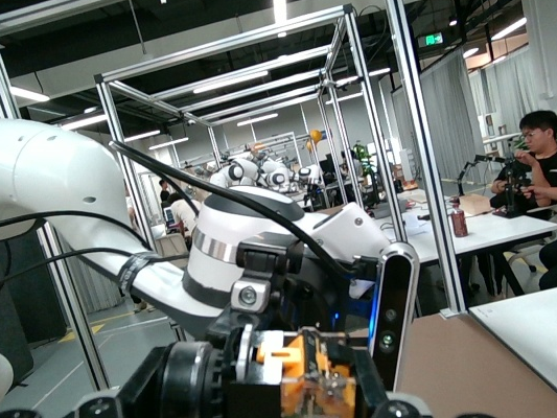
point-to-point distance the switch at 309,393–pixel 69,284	132 centimetres
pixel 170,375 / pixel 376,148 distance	184 centimetres
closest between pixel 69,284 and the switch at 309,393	The switch at 309,393
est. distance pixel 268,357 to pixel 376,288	13 centimetres
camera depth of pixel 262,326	24 centimetres
